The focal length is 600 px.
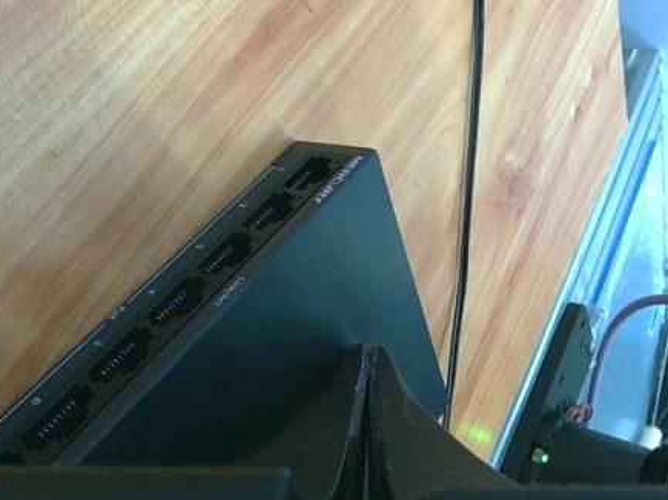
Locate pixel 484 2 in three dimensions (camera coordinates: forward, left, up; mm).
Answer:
(218, -55, 90)

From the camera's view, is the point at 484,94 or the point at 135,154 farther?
the point at 484,94

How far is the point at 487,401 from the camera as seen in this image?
0.970 ft

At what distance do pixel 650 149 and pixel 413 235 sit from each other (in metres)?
0.346

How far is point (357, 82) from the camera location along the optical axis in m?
0.170

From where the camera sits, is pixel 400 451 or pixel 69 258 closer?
pixel 400 451

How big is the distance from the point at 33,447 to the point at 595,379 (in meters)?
0.421

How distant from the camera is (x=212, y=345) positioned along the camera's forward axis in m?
0.108

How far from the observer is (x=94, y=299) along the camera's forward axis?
0.119 m

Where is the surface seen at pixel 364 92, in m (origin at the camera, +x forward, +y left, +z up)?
(0.174, -0.009, 0.045)

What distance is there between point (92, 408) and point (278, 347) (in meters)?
0.037

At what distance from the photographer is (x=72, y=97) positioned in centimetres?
10.9

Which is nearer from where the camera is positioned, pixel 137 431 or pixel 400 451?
pixel 400 451

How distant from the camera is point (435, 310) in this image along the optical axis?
0.762ft

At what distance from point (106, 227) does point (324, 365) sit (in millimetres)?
55

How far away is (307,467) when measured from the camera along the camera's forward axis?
0.073 m

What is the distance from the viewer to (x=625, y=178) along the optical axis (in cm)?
42.4

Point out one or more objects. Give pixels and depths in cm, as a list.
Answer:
- box [281,316]: 12.1 cm
